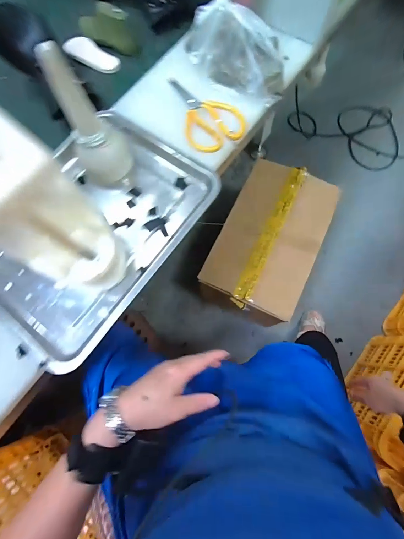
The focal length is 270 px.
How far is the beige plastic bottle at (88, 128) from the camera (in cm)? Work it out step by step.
Edges: (53, 41), (115, 186)
Physical span across the line of sight: about 23.7 cm
Span in pixels = sqrt((115 - 53)^2 + (186 - 41)^2) = 158 px
Depth = focal length * physical span / span in pixels = 270 * 23.7 / 158 = 40.5 cm
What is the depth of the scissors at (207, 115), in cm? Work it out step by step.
Edges: (168, 83), (245, 118)
Physical span across the line of sight: about 15.8 cm
Span in pixels = sqrt((245 - 168)^2 + (118 - 83)^2) = 85 px
Depth = focal length * physical span / span in pixels = 270 * 15.8 / 85 = 50.2 cm
